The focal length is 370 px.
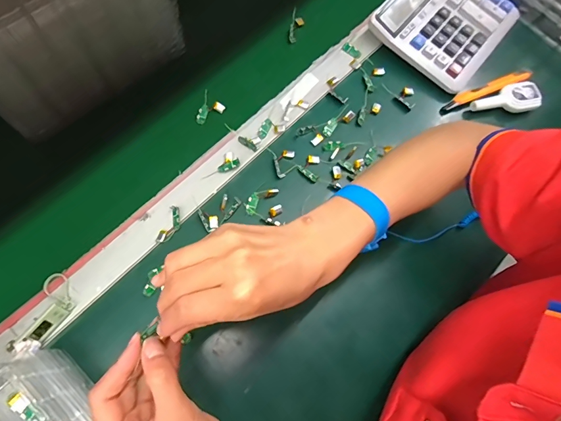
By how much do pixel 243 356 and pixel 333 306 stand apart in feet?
0.376

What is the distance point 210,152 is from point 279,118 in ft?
0.330

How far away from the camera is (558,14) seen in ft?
1.763

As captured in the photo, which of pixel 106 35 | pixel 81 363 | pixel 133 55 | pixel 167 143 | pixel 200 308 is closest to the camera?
pixel 200 308

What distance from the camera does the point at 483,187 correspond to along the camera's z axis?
32.4 centimetres

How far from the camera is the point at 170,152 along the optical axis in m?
1.025

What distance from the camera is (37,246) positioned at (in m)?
0.820

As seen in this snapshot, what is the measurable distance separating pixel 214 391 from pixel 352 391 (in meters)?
0.145

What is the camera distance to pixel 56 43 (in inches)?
15.11

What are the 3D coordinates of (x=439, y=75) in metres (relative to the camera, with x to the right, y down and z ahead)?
(0.212, -0.181, 0.510)

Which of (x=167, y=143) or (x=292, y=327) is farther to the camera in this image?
(x=167, y=143)

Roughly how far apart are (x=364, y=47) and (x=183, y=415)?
1.633 feet

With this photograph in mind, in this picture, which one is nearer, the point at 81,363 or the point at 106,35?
the point at 81,363

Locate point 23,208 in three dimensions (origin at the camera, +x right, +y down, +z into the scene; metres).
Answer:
(-0.597, -0.005, 0.825)

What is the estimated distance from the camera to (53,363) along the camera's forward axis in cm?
32.8

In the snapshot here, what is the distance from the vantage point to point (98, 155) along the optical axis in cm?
95.5

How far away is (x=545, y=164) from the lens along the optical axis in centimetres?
28.8

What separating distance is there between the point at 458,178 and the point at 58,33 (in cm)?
42.4

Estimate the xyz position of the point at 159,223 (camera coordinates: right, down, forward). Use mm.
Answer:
(-144, 15, 432)

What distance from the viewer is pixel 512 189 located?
301 millimetres

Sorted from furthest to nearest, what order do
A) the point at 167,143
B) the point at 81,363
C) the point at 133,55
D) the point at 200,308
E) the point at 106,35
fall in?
the point at 167,143 > the point at 133,55 > the point at 106,35 > the point at 81,363 > the point at 200,308

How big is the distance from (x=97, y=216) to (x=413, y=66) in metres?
0.812

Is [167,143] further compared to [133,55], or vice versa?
[167,143]
